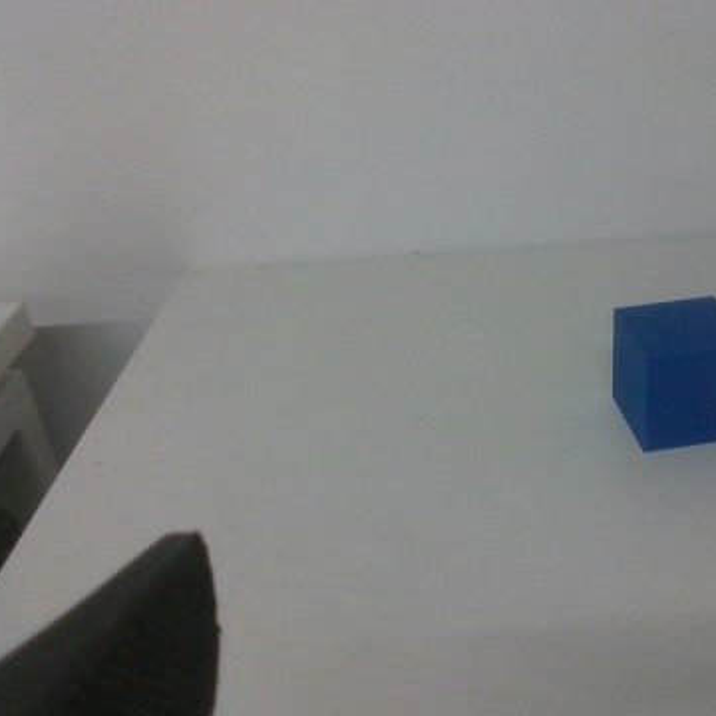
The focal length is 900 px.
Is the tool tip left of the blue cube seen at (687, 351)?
Yep
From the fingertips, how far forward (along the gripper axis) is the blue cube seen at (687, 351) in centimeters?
26.8 cm
